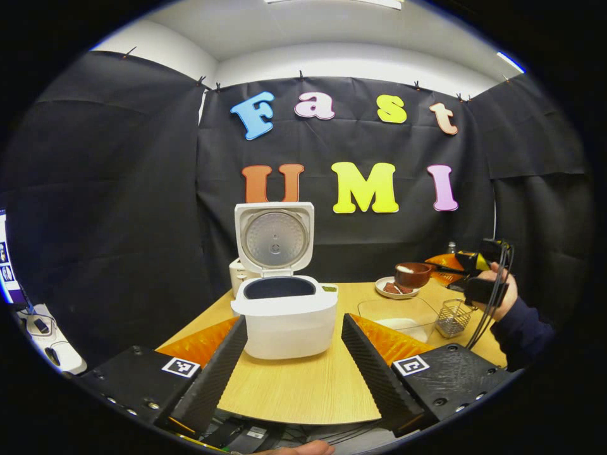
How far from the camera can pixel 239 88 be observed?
0.915 m

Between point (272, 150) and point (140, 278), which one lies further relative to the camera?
point (272, 150)

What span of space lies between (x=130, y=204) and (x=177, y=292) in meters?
0.524

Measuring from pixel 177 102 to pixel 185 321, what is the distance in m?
1.333

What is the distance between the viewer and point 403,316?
52.2cm

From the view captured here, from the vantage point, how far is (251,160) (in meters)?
0.967

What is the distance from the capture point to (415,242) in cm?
92.1

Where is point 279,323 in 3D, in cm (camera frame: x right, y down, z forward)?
(-4.4, 20.0, 33.1)

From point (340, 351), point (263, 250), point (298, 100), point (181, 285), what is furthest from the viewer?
point (298, 100)

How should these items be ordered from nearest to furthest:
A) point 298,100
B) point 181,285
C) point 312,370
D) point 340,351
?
point 312,370, point 340,351, point 181,285, point 298,100

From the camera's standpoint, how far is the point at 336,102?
2.992 ft

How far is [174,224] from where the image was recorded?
32.25 inches

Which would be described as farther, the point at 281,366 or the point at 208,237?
the point at 208,237

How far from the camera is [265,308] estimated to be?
345 mm

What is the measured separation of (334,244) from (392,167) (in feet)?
1.768

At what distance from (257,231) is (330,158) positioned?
62.6 centimetres

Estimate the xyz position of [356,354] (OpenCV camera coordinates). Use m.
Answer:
(0.035, 0.093, 0.102)

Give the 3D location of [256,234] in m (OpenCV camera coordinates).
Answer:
(-0.136, 0.022, 0.573)

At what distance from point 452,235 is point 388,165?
55.5 centimetres

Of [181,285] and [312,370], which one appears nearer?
[312,370]

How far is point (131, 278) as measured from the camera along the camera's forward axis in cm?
58.5

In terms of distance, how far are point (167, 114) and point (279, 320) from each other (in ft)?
3.672

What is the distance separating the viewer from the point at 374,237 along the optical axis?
0.952 meters
